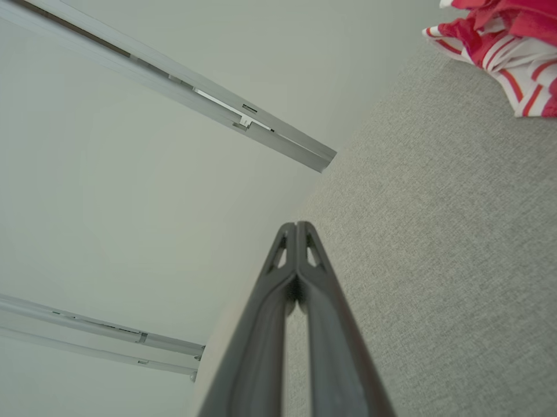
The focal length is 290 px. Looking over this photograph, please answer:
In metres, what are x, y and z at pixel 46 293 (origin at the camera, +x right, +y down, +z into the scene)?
(-0.872, 0.320, 1.066)

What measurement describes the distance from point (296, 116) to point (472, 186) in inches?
21.49

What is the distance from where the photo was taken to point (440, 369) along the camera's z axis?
158mm

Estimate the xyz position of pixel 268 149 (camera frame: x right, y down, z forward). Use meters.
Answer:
(-0.025, -0.153, 0.738)

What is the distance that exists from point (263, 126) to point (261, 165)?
11.0 cm

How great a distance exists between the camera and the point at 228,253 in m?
0.95

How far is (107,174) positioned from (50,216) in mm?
265

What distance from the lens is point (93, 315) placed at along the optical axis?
3.769 ft

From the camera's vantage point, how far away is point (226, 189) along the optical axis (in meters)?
0.81

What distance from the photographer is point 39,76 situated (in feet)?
2.07

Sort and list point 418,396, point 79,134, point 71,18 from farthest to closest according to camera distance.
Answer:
point 79,134, point 71,18, point 418,396

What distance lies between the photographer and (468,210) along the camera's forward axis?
17.6 cm

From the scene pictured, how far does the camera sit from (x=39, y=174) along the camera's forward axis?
2.554ft

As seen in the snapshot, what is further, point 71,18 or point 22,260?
point 22,260

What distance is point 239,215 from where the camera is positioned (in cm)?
86.3

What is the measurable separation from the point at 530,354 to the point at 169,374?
1.31m

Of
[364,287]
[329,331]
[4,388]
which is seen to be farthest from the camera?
[4,388]

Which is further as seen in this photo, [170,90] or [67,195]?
[67,195]

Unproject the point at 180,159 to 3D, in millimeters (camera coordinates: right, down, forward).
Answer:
(-258, -129, 754)

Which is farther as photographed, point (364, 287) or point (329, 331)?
point (364, 287)

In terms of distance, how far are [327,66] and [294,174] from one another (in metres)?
0.28

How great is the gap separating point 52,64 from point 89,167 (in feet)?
0.84

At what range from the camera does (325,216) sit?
0.35m
